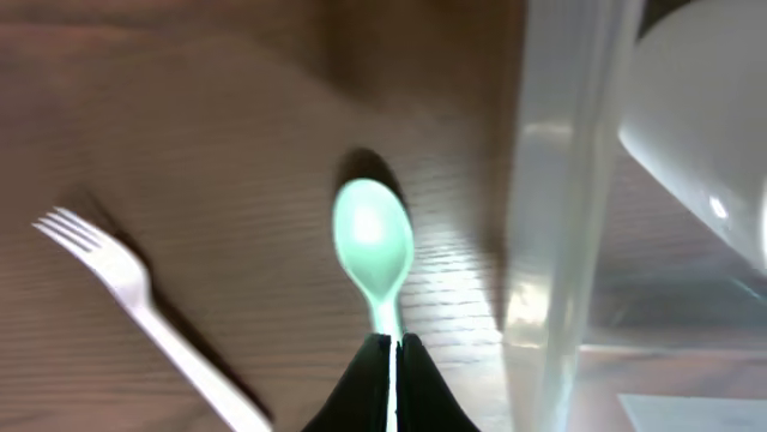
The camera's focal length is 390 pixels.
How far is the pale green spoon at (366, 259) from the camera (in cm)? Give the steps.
Real size ≈ 3.2 cm
Edges: (339, 259), (412, 259)
Apparent size = 412 − 339 = 73 px
Depth = focal length × real size ÷ apparent size = 390 × 3.2 ÷ 73 = 17.1 cm
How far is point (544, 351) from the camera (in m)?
0.19
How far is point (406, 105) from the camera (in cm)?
15.3
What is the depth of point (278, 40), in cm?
14.7
